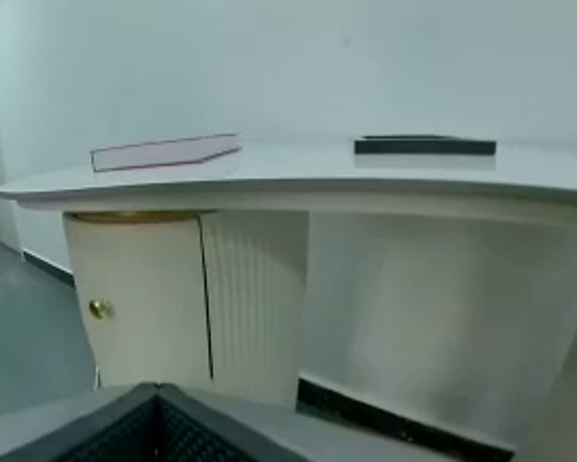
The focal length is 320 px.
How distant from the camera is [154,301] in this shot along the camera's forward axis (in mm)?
341

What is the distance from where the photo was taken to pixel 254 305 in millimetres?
395

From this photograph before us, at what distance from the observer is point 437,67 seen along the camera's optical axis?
1.976ft

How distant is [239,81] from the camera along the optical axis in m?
0.781

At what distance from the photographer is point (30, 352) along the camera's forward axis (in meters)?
0.987

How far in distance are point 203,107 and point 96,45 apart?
58.9 cm

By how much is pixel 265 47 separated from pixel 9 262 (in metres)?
2.525

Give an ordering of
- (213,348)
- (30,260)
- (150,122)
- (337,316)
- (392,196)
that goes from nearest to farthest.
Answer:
(392,196) → (213,348) → (337,316) → (150,122) → (30,260)

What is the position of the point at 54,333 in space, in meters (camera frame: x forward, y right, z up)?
(1.150, -1.017, -0.483)

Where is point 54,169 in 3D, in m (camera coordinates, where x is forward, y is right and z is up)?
(1.332, -1.162, 0.335)

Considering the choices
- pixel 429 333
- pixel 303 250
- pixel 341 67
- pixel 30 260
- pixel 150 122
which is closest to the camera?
pixel 303 250

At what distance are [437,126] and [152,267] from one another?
58.5 centimetres

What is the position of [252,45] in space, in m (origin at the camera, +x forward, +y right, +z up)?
(0.740, -0.062, 0.450)

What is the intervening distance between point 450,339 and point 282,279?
515 millimetres

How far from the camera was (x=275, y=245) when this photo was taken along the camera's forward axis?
39.8 cm

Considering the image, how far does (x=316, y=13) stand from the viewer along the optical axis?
0.658 m

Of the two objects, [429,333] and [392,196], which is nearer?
[392,196]

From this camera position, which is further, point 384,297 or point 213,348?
point 384,297

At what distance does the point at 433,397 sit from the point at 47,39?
1.960 meters

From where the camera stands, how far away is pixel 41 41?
1.117 metres

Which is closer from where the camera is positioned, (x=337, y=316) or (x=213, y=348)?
(x=213, y=348)

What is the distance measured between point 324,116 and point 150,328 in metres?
0.578

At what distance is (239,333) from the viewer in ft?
1.287
